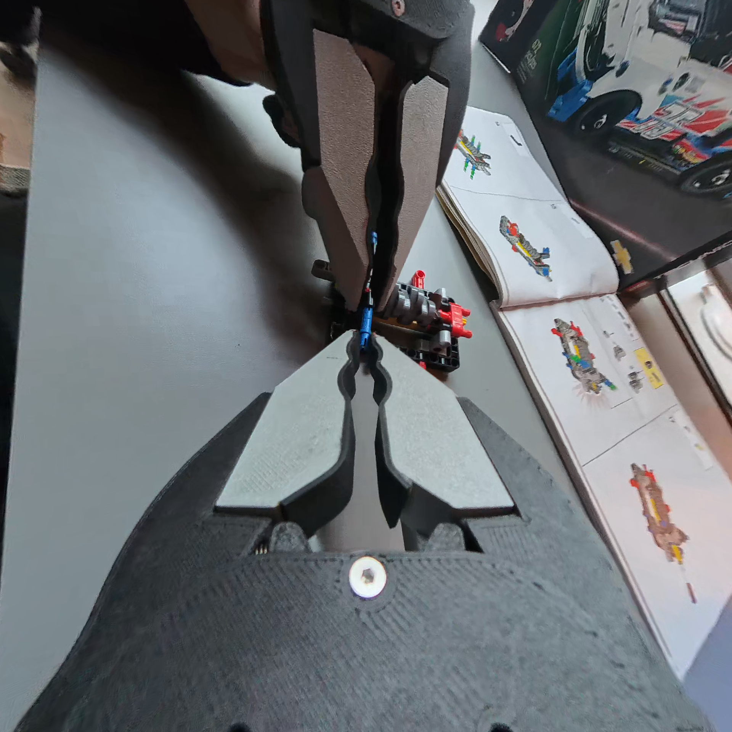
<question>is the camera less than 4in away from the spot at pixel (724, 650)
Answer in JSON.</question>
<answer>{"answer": false}</answer>
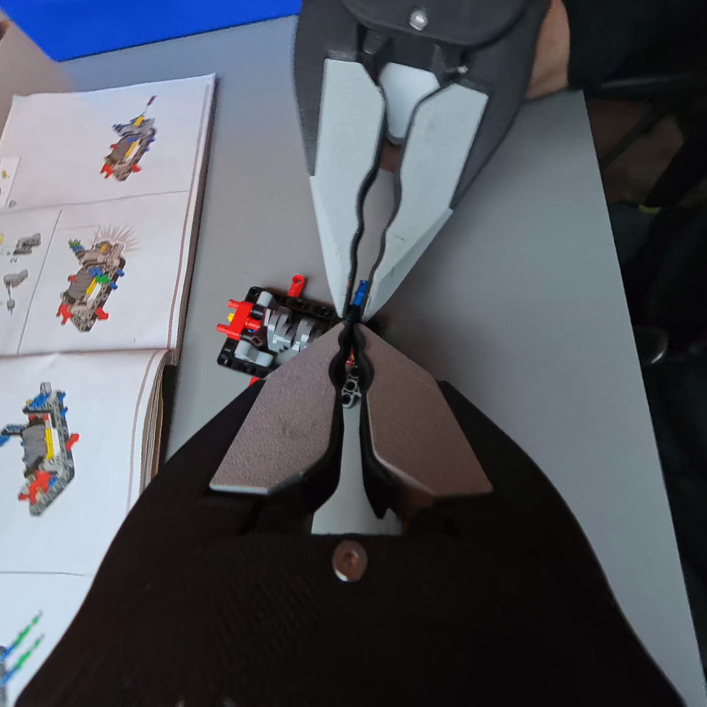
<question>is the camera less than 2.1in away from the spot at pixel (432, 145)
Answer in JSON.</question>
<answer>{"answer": false}</answer>
